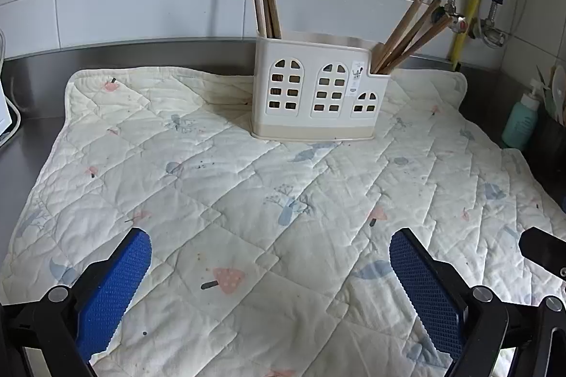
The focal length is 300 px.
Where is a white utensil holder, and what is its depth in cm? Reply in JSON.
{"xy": [316, 90], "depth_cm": 38.7}
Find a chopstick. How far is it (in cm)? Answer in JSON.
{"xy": [411, 12], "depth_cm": 29.5}
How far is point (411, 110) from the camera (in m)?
0.55
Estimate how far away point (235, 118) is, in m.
0.46
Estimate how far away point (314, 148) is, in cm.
40.8
